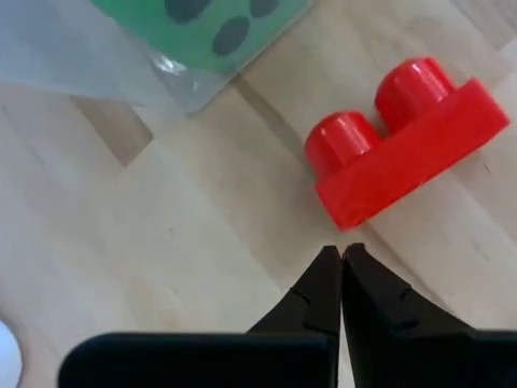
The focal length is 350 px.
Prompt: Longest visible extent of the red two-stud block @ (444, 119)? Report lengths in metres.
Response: ~0.062 metres

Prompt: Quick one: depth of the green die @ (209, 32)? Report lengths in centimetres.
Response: ~11.4 centimetres

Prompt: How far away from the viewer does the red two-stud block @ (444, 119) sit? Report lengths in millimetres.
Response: ~111 millimetres

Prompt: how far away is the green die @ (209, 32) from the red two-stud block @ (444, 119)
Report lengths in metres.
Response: ~0.081 metres

